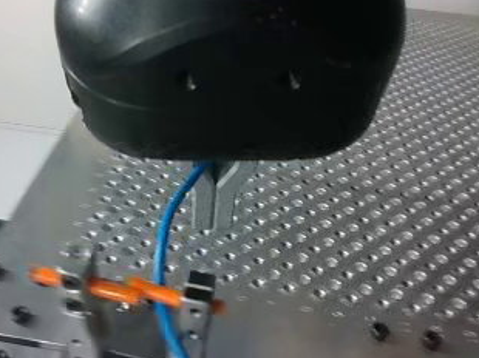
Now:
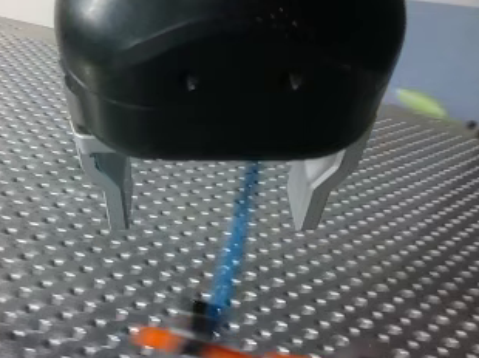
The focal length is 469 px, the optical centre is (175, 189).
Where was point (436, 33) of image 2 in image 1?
out of view
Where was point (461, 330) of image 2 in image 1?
out of view
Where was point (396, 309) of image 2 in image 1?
out of view
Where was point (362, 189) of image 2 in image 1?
out of view
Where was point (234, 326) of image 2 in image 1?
out of view
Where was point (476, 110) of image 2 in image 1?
out of view
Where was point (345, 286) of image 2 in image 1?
out of view
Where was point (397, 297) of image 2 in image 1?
out of view
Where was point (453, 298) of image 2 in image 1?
out of view
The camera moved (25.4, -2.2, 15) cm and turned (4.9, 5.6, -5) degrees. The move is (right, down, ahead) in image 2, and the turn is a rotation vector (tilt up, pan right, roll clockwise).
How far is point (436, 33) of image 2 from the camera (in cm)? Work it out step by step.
In image 1: out of view, so can't triangulate
Depth ~ 81.7 cm
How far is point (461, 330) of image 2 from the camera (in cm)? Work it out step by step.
In image 1: out of view, so can't triangulate
Depth ~ 32.9 cm
